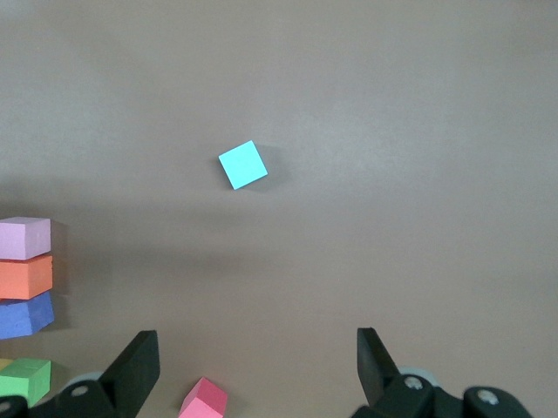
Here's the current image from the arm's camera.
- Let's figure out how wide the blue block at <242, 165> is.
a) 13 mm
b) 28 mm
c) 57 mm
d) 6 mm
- c
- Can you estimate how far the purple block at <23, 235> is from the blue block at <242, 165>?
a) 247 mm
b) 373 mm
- b
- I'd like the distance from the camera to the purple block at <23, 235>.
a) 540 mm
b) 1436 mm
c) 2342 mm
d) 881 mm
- a
